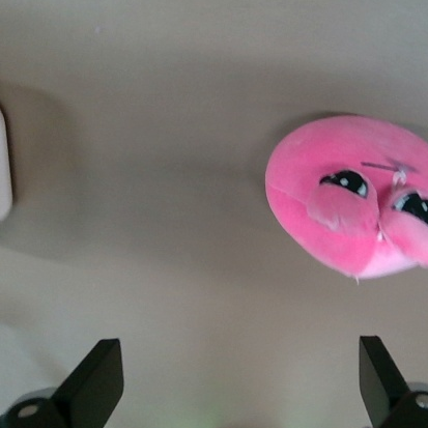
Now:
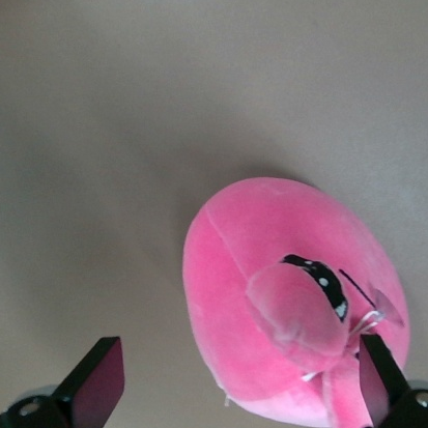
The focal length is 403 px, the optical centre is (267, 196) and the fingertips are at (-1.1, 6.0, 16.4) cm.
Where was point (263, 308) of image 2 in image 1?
[317, 218]
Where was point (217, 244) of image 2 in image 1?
[283, 197]
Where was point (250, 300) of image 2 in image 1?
[311, 217]
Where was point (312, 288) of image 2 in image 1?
[336, 190]
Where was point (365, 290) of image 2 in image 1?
[386, 164]
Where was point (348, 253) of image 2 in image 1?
[362, 149]
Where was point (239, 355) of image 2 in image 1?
[338, 250]
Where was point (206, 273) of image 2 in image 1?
[289, 216]
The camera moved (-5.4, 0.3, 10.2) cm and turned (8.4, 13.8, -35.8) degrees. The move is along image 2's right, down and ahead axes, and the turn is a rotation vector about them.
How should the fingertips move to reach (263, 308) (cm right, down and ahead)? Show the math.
Match in image 1: (317, 218)
Lens distortion: small
With the camera's turn undone = (317, 218) rotated by (-8.4, -13.8, 35.8) degrees = (184, 271)
Disparity in x = 184 - 263 = -79 px
Pixels from centre = 184 - 267 = -83 px
Depth = (focal length * move right - pixels from centre * move ahead) / disparity = (403 * (-5.4) - (-83) * 10.2) / (-79) = (-2176.2 - (-846.6)) / (-79) = -1329.6 / (-79) = 16.8 cm
Right of the camera = (x - centre x) * depth / focal length = (263 - 267) * 16.8 / 403 = -0.2 cm
Down from the camera = (y - centre y) * depth / focal length = (308 - 196) * 16.8 / 403 = 4.7 cm
From the fingertips = (right, down, depth) - fingertips = (-0.2, 4.7, 16.8) - (-1.1, 6.0, 16.4) = (0.9, -1.3, 0.4) cm
Between the fingers? maybe
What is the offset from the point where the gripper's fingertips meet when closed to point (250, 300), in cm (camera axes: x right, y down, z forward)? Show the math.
Match in image 1: (311, 217)
Lens distortion: small
With the camera's turn undone = (311, 217) rotated by (-8.4, -13.8, 35.8) degrees = (180, 266)
Disparity in x = 180 - 250 = -70 px
Pixels from centre = 180 - 267 = -87 px
Depth = (focal length * move right - pixels from centre * move ahead) / disparity = (403 * (-5.4) - (-87) * 10.2) / (-70) = (-2176.2 - (-887.4)) / (-70) = -1288.8 / (-70) = 18.4 cm
Right of the camera = (x - centre x) * depth / focal length = (250 - 267) * 18.4 / 403 = -0.8 cm
Down from the camera = (y - centre y) * depth / focal length = (300 - 196) * 18.4 / 403 = 4.7 cm
From the fingertips = (right, down, depth) - fingertips = (-0.8, 4.7, 18.4) - (-1.1, 6.0, 16.4) = (0.3, -1.3, 2.0) cm
Between the fingers? no
